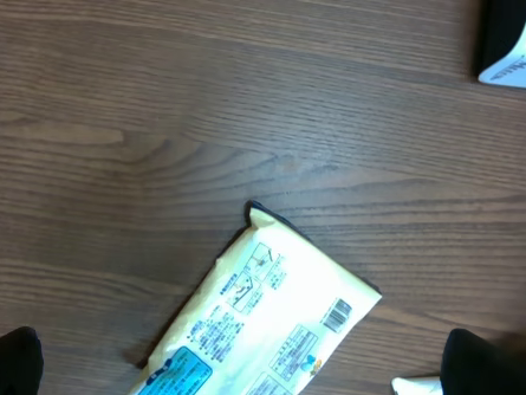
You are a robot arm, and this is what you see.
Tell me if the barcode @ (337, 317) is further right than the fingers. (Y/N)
Y
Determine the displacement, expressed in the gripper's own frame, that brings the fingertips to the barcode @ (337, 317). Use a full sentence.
Using the gripper's own axes, the move from the fingertips to the barcode @ (337, 317) is 82 millimetres right, 139 millimetres down and 170 millimetres forward.
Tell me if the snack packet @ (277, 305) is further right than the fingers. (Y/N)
Y
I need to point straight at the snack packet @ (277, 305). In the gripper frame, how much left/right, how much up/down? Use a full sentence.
Aligning the claw with the snack packet @ (277, 305) in the gripper frame takes 35 millimetres right and 136 millimetres down.
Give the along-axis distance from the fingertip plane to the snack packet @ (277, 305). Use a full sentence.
To be level with the snack packet @ (277, 305), the gripper must still advance 182 millimetres.
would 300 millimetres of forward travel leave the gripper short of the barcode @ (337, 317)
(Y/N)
N
